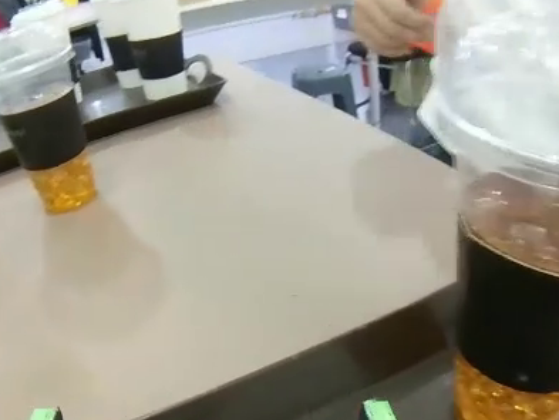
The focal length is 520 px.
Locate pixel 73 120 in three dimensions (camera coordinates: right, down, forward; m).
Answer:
(-0.183, -0.084, 0.435)

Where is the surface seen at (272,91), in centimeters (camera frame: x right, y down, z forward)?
(-0.7, -16.1, 69.3)

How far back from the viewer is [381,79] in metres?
3.124

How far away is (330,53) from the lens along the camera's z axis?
4.493 metres

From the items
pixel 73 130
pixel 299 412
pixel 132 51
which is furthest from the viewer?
pixel 132 51

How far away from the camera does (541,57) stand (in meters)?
0.133

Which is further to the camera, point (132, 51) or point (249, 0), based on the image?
point (249, 0)

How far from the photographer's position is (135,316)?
0.322 m

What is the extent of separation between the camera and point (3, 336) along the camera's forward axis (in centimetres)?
31.4

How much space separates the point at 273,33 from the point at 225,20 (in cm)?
315.4

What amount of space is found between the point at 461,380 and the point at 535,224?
0.325 feet

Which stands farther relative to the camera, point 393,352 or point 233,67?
point 233,67

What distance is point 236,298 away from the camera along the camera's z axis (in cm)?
32.8

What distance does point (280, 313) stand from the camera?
0.311 m

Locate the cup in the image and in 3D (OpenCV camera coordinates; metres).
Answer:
(544,301), at (0.087, 0.027, 0.151)

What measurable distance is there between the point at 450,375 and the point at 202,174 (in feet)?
1.035

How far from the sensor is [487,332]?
17.8 cm

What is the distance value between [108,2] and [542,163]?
729 millimetres
